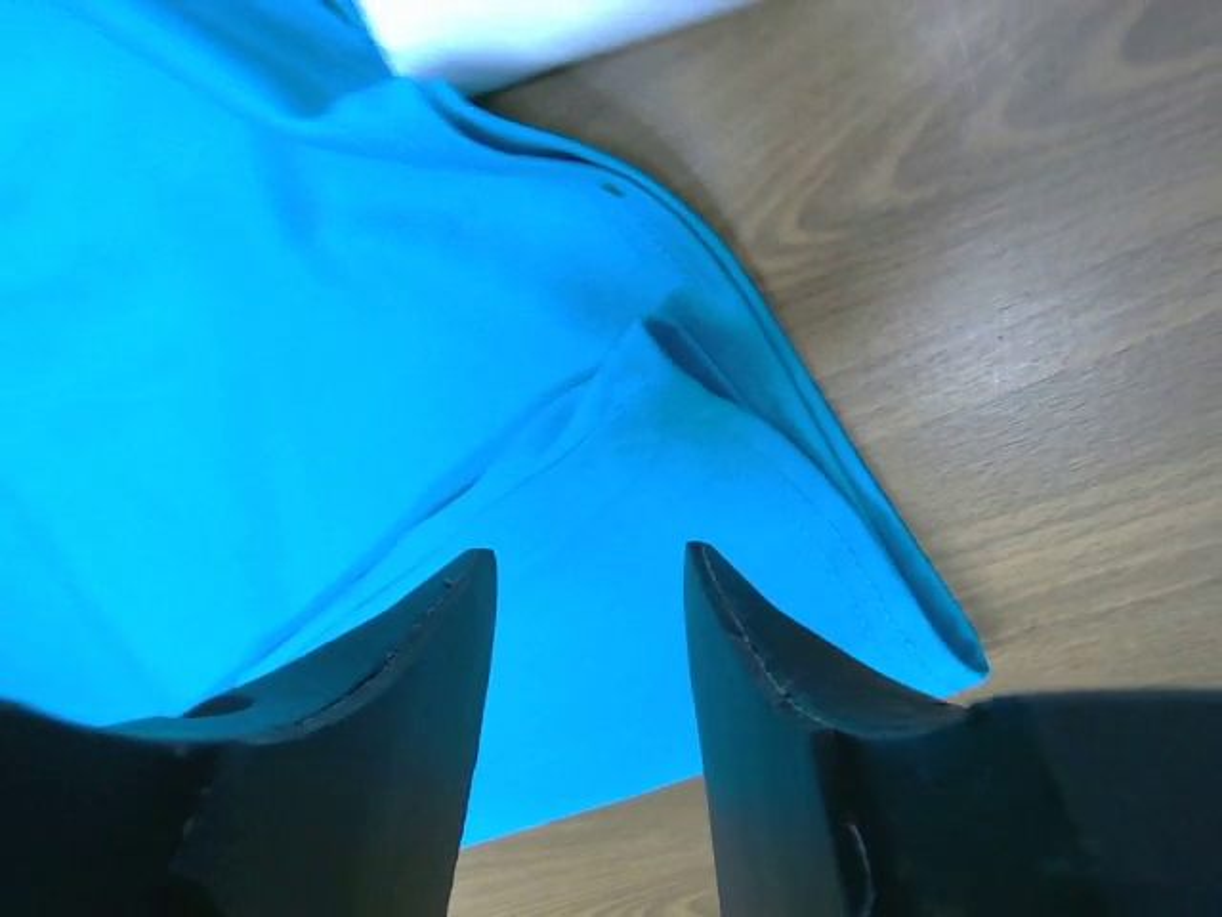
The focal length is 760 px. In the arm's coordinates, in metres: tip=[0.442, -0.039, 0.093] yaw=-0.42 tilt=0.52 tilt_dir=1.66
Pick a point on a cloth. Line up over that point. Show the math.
Cloth: pixel (346, 329)
Spot straight below the gripper: (656, 445)
Gap right in the image ≈ -0.089 m
Gap up in the image ≈ 0.027 m
Image right, in the arm's axes = (cos(yaw), sin(yaw)) = (cos(-0.42), sin(-0.42)) = (0.913, -0.408)
Image up, in the arm's axes = (-sin(yaw), cos(yaw)) = (0.408, 0.913)
Move = gap right × image right + gap up × image up = -0.089 × (0.913, -0.408) + 0.027 × (0.408, 0.913) = (-0.070, 0.061) m
New position = tip + move = (0.442, -0.039) + (-0.070, 0.061) = (0.372, 0.022) m
Length of the move = √((-0.070)² + 0.061²) = 0.093 m
Lined up to begin with (within 0.02 m)? 0.093 ≥ 0.02, so no
